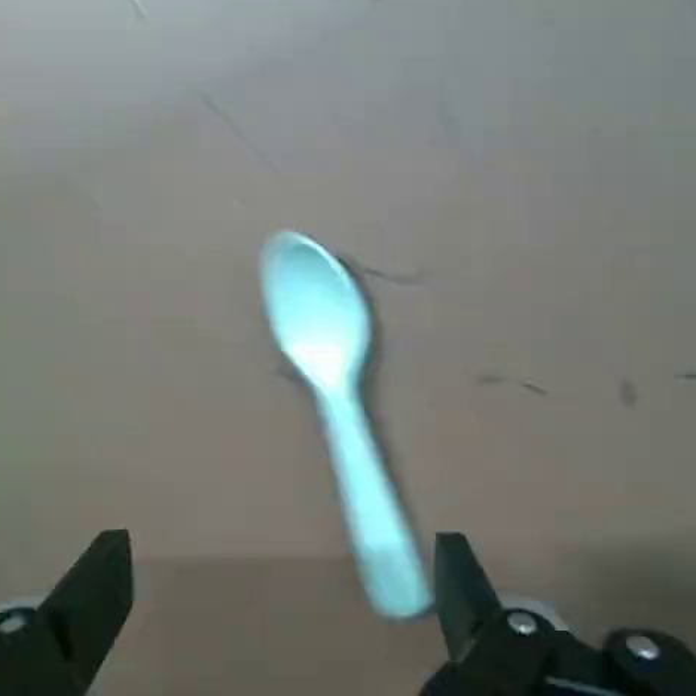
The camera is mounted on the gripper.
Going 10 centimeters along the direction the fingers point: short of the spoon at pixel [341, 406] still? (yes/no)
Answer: No
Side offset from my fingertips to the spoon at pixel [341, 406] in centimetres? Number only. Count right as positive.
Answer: 1.7
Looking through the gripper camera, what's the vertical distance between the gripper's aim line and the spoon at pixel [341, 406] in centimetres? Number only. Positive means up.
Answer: 2.3
